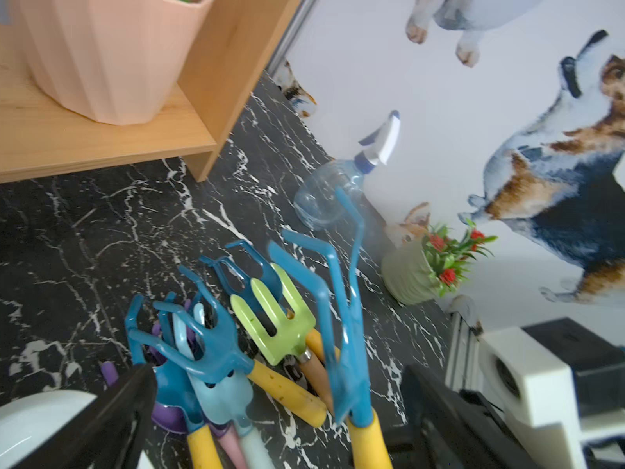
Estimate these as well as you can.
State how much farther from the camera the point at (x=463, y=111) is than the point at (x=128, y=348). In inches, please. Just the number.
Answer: 11.8
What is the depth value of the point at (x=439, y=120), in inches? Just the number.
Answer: 21.1
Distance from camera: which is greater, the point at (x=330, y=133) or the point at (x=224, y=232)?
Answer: point at (x=330, y=133)
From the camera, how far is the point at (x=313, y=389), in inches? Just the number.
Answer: 12.4
